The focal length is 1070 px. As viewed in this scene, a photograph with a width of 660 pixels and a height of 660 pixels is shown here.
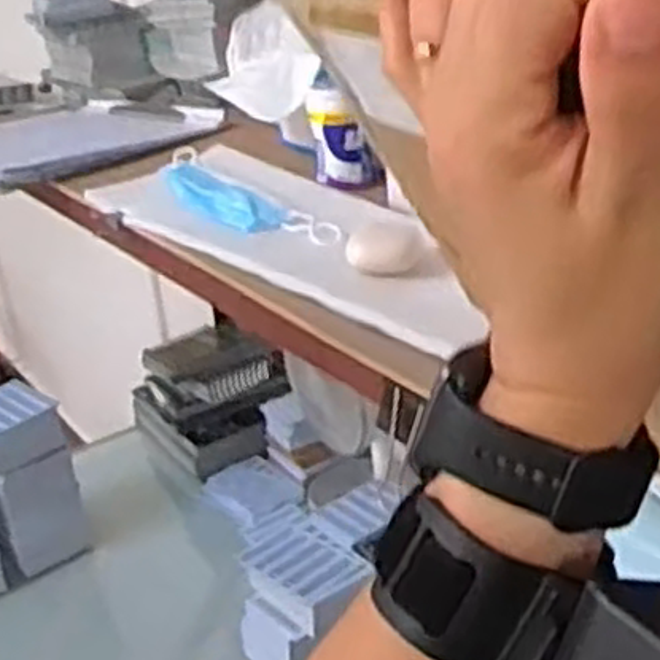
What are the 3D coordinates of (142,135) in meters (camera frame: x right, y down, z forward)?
(-0.203, -0.209, 1.151)

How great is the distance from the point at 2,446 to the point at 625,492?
1.21 metres

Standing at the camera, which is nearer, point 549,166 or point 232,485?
point 549,166

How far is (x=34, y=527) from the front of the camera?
143.4 cm

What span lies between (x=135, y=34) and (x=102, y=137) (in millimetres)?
273

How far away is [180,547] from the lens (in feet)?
5.02

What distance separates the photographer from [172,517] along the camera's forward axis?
1.56 m

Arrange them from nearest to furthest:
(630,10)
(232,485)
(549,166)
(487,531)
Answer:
(630,10) → (549,166) → (487,531) → (232,485)

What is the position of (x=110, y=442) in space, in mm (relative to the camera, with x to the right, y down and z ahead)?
(-384, 198, 1843)

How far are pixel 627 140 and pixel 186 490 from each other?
56.42 inches

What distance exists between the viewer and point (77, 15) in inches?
51.88

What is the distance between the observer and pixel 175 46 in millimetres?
1256

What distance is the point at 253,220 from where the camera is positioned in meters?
0.79

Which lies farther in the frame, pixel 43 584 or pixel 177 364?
pixel 177 364

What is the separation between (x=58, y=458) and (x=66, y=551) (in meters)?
0.14

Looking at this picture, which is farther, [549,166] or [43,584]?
[43,584]

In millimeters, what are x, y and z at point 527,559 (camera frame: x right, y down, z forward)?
(51, 59, 274)

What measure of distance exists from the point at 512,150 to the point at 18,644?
1.18 metres

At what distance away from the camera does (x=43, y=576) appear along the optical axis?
1447 millimetres

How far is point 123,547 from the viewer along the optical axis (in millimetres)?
1505

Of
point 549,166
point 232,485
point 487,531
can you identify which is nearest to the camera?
point 549,166

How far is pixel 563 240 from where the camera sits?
242 millimetres

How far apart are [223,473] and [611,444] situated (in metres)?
1.34
